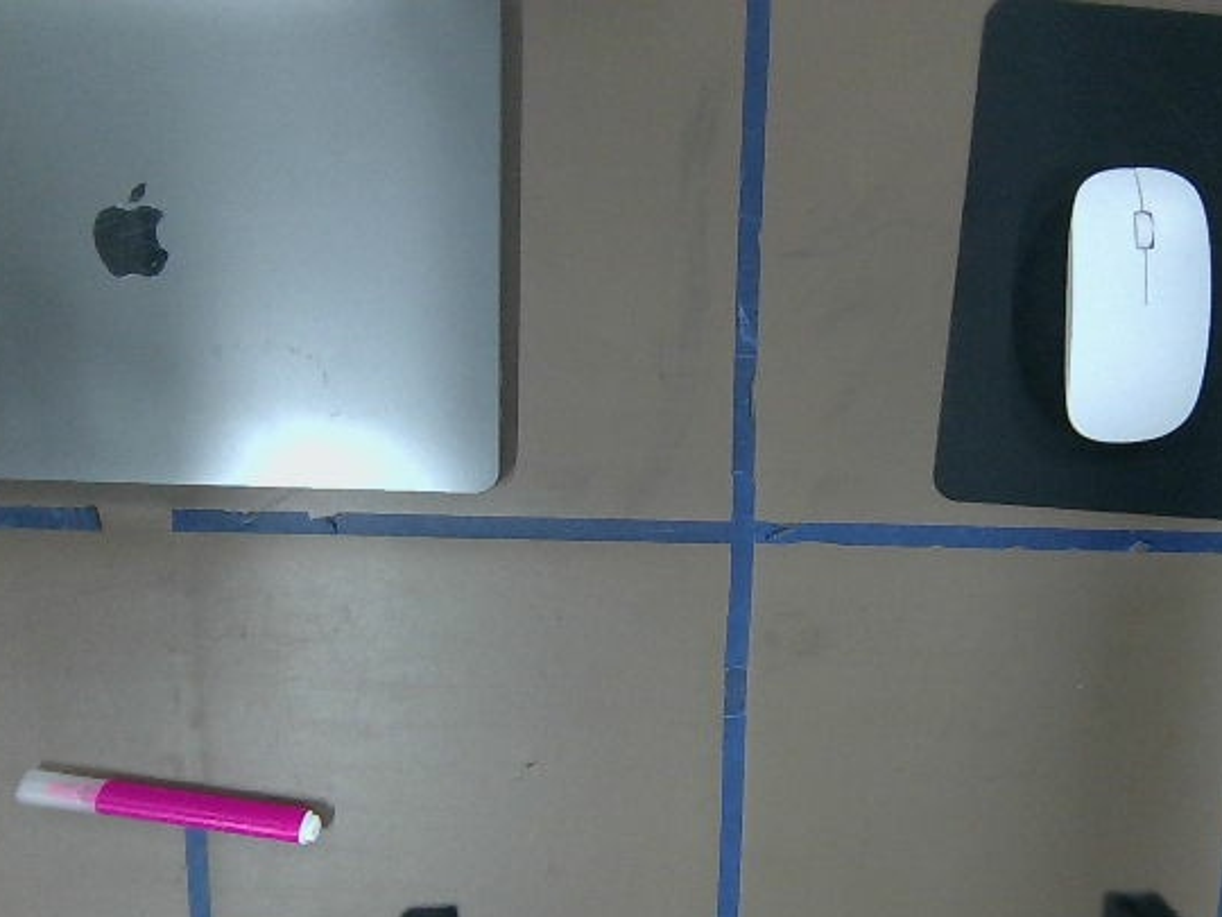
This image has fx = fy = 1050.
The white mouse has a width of 6 centimeters.
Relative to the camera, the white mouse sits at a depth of 42 centimeters.
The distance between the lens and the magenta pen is 47 centimeters.
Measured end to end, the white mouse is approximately 11 centimeters.
